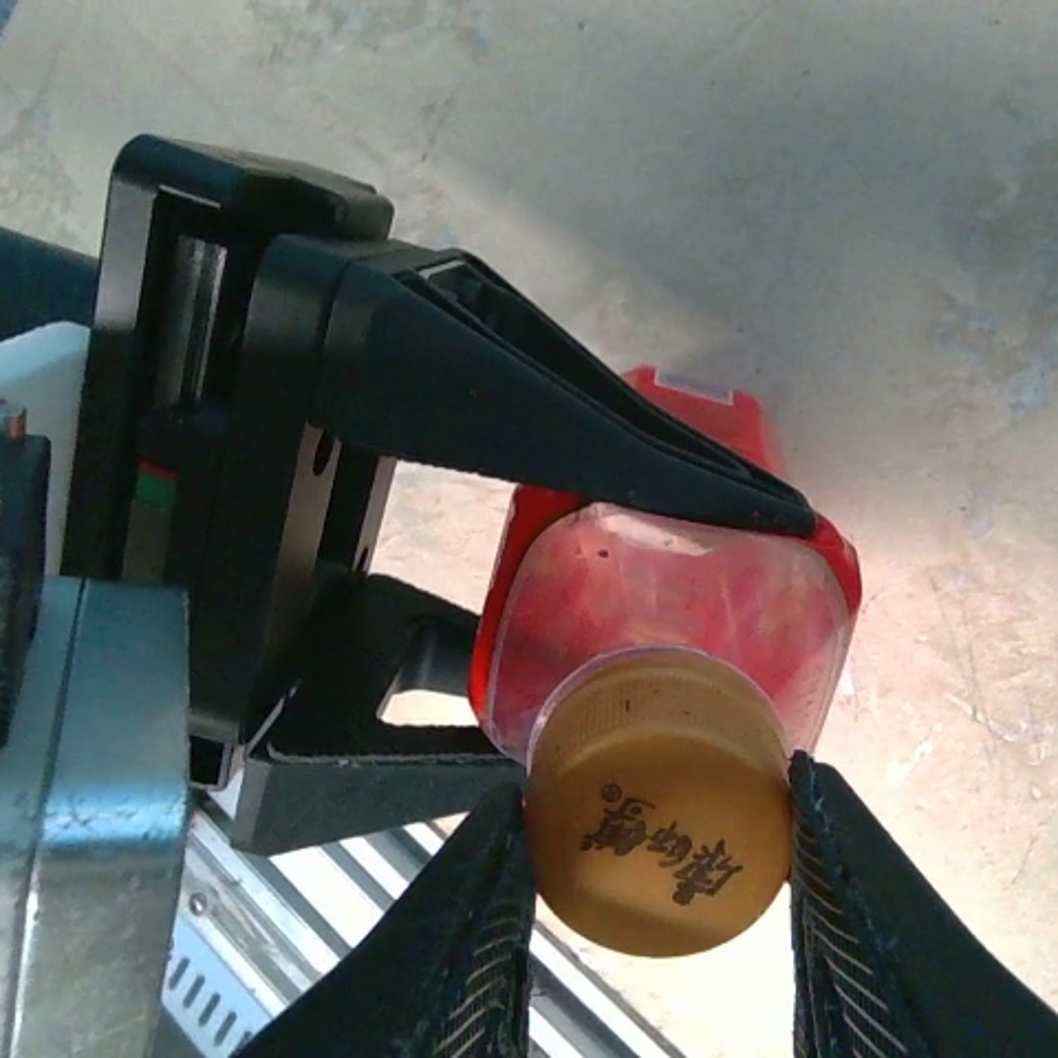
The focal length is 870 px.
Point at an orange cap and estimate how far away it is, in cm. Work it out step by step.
Location: (657, 770)
Edge pixels: (647, 652), (666, 955)
Apparent span = sqrt((666 - 647)**2 + (955 - 652)**2) = 304 px
True span ~ 3.1 cm
Distance = focal length * true span / apparent span = 870 * 3.1 / 304 = 8.9 cm
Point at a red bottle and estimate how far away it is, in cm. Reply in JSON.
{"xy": [662, 655], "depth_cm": 9.9}
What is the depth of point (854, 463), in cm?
29.4
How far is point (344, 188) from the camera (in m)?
0.136
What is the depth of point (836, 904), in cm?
7.1
